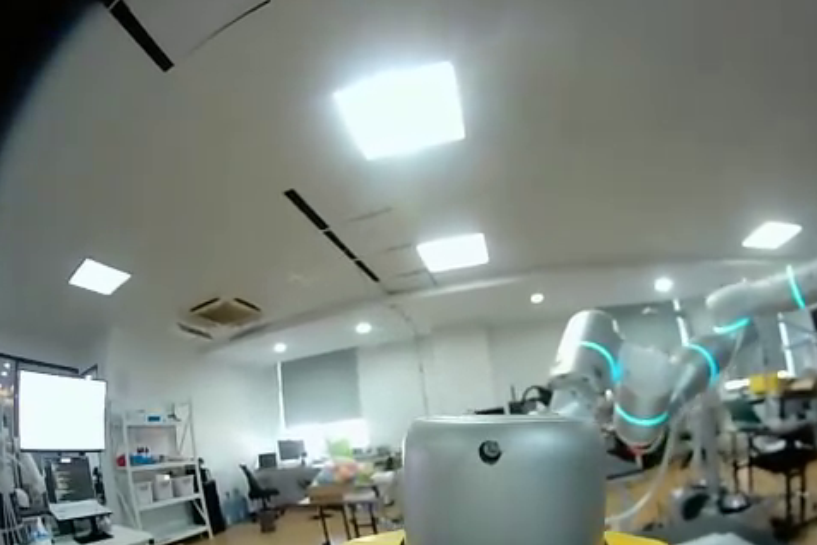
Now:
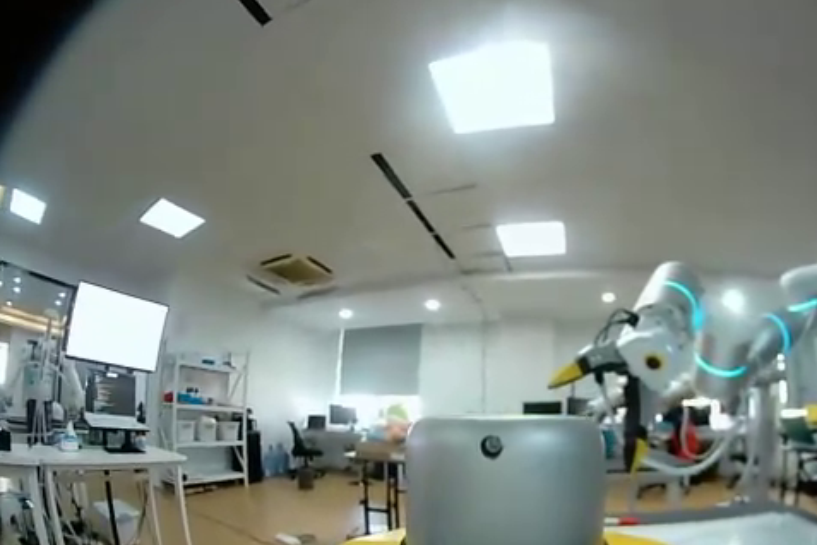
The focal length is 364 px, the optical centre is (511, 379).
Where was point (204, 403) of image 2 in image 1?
[156, 461]
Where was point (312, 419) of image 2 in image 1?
[263, 458]
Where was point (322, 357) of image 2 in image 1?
[263, 393]
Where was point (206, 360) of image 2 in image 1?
[151, 417]
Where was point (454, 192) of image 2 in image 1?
[371, 218]
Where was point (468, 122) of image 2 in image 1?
[378, 148]
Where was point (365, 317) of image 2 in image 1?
[299, 349]
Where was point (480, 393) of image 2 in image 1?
[423, 408]
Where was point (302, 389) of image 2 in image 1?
[248, 429]
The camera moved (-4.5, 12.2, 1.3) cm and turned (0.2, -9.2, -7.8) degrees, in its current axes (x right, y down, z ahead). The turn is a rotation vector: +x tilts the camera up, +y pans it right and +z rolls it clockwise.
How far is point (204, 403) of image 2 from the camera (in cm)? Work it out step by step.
Same point in image 1: (156, 461)
Lens distortion: too large to triangulate
Estimated depth ≈ 300.5 cm
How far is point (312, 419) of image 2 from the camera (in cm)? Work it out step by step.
Same point in image 1: (263, 458)
Lens distortion: too large to triangulate
Estimated depth ≈ 477.9 cm
